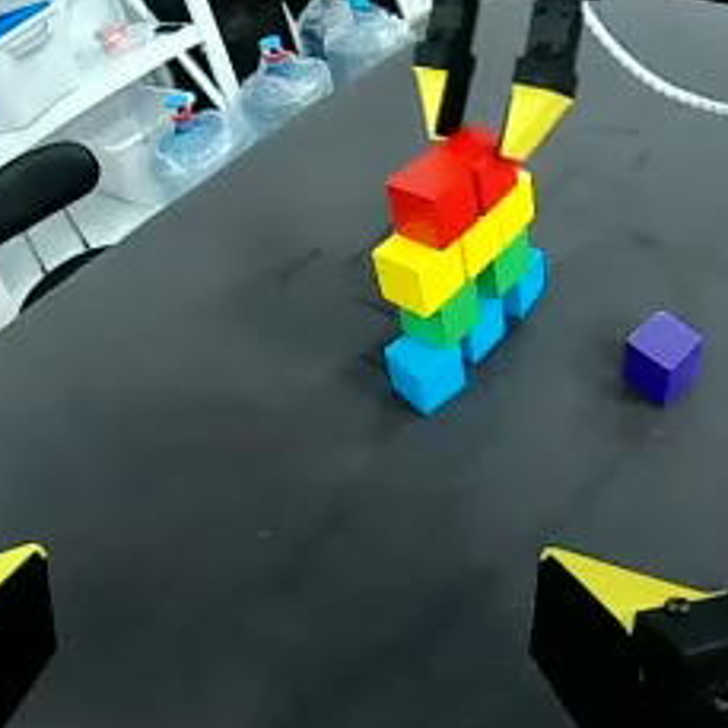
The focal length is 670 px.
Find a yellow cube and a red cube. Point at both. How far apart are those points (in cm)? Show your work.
Yellow cube: at (418, 274), depth ~ 30.4 cm
Red cube: at (430, 189), depth ~ 29.4 cm
Gap in the image plane ~ 3.9 cm
Depth gap = 30.4 - 29.4 = 1.0 cm
Distance = sqrt(gap in the image plane**2 + depth gap**2) = sqrt(3.9**2 + 1.0**2) = 4.0 cm
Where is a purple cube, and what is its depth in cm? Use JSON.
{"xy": [662, 354], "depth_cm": 29.3}
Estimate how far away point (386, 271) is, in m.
0.320
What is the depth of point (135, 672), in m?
0.284
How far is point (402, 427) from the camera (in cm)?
35.1
